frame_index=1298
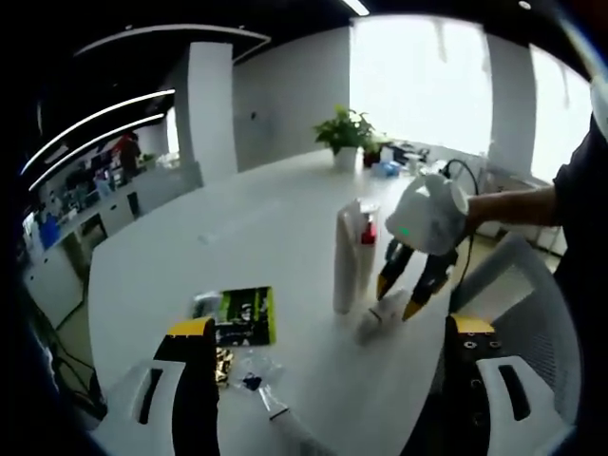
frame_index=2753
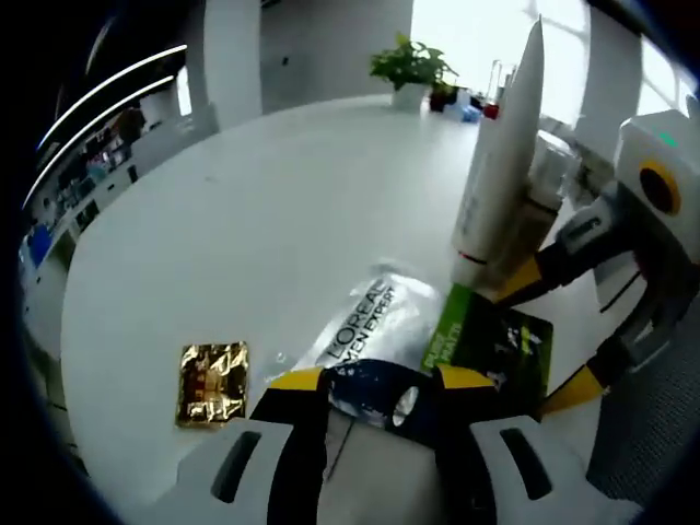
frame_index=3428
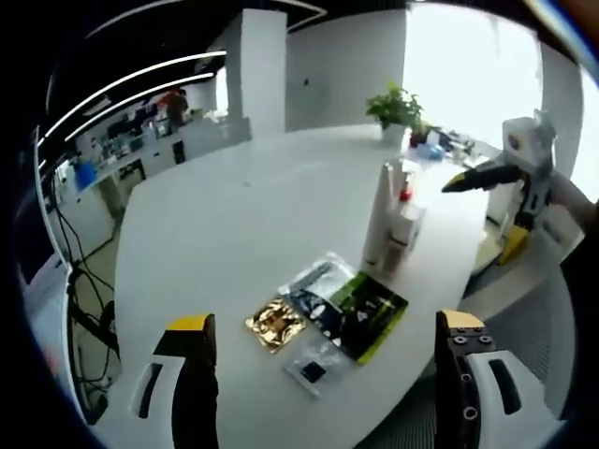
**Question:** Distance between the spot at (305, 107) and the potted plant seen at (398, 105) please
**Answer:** 89.0 inches.

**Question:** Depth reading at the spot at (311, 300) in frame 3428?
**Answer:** 10.5 inches.

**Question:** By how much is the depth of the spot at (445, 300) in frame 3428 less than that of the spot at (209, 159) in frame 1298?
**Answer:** 76.9 inches.

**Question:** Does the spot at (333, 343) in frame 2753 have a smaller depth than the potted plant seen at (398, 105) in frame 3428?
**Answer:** Yes.

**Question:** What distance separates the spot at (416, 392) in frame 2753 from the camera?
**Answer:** 4.6 inches.

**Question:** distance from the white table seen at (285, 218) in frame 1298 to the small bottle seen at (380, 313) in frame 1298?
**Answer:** 15.7 inches.

